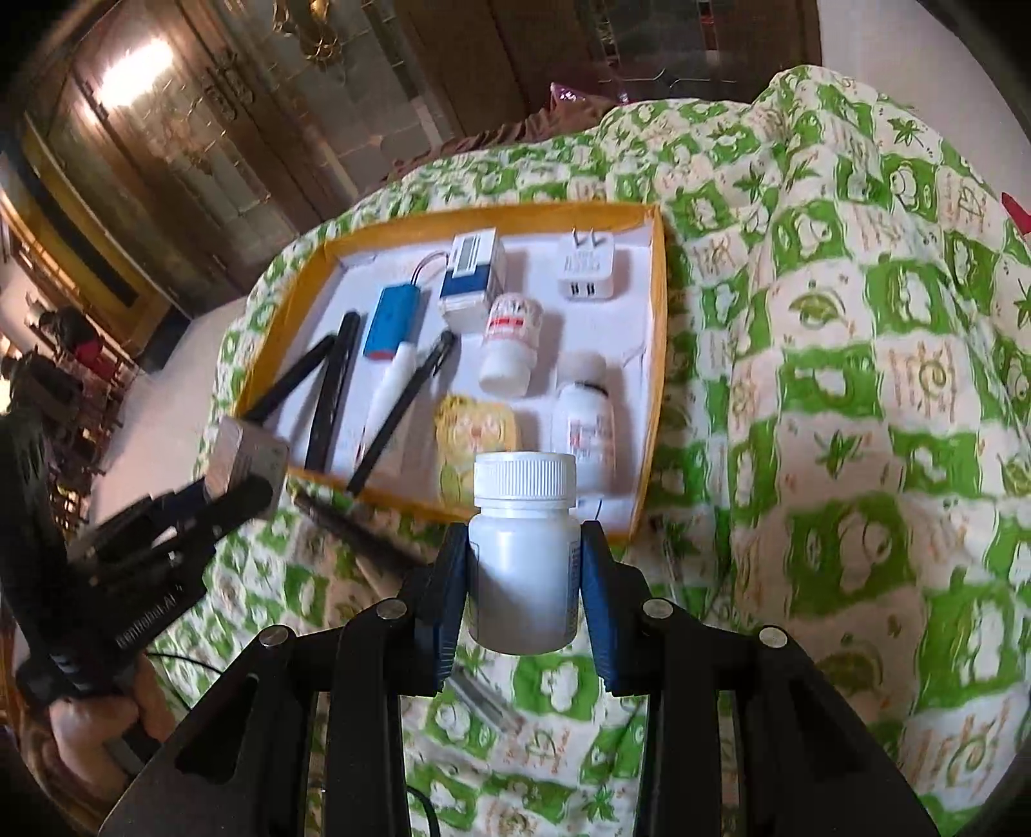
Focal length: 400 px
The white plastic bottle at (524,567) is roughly 0.03 meters across.
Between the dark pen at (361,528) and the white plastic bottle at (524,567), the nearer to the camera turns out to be the white plastic bottle.
